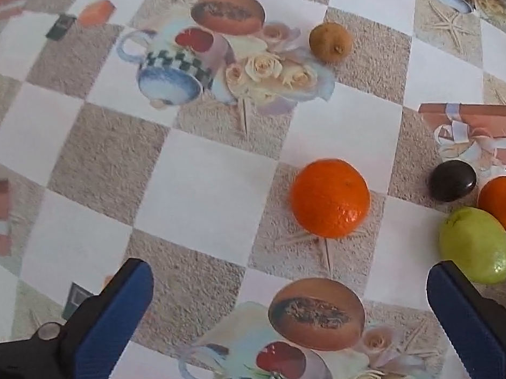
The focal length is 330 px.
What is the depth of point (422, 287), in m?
0.17
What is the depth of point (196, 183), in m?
0.18
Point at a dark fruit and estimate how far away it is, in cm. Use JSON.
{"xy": [453, 179], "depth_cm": 17.2}
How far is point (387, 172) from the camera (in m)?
0.19
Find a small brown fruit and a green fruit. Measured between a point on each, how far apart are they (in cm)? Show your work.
Small brown fruit: at (330, 41), depth: about 18.8 cm
Green fruit: at (474, 240), depth: about 15.1 cm
Gap in the image plane: about 13.5 cm
Depth gap = 18.8 - 15.1 = 3.7 cm
Straight-line distance = sqrt(gap in the image plane^2 + depth gap^2) = sqrt(13.5^2 + 3.7^2) = 14.0 cm
